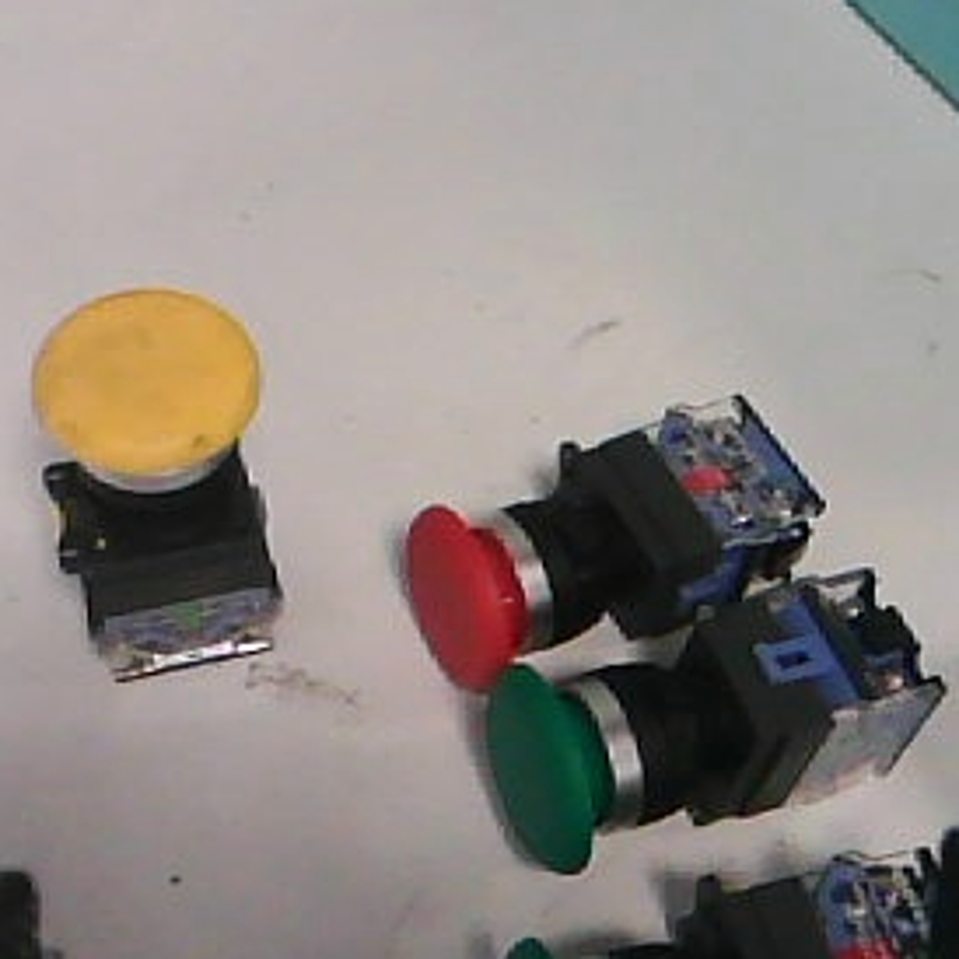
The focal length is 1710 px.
Question: Is the yellow button at pixel (148, 376) found to the left or right of the red button at pixel (467, 593) in this wrist-cam image? Format: JSON
Answer: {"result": "left"}

Question: Looking at the picture, is the yellow button at pixel (148, 376) down or up from the red button at pixel (467, 593)? Just say which. Format: JSON
Answer: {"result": "up"}

Question: Given a 9 centimeters finger opening, is the yellow button at pixel (148, 376) narrow enough? Format: JSON
Answer: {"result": true}

